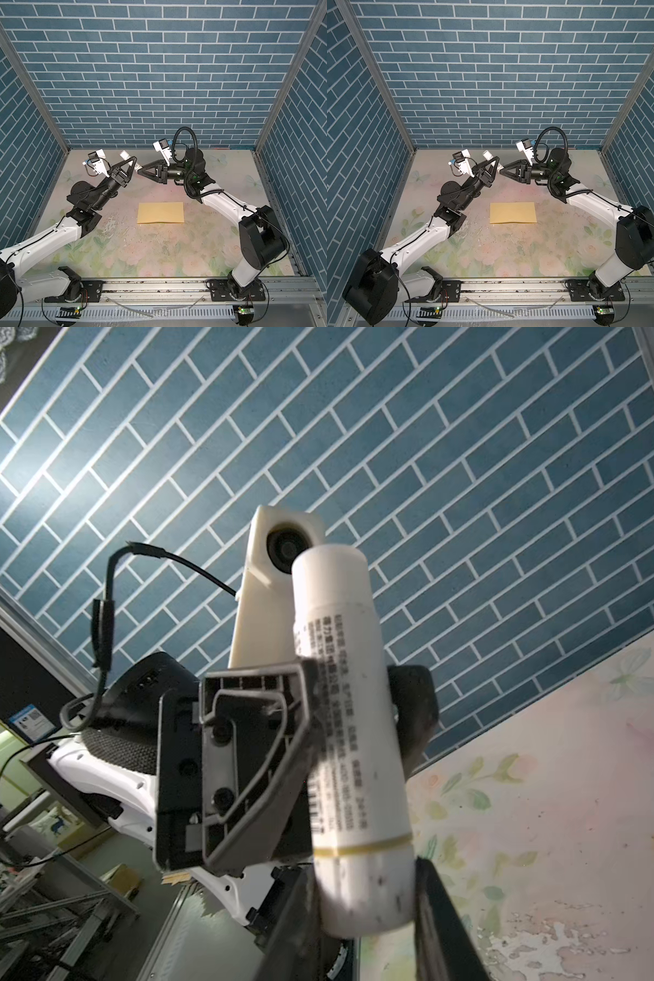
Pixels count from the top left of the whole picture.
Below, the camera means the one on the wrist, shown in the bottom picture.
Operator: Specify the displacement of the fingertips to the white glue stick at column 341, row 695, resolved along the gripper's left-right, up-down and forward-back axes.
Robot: 0.004 meters left / 0.041 meters up / 0.017 meters forward
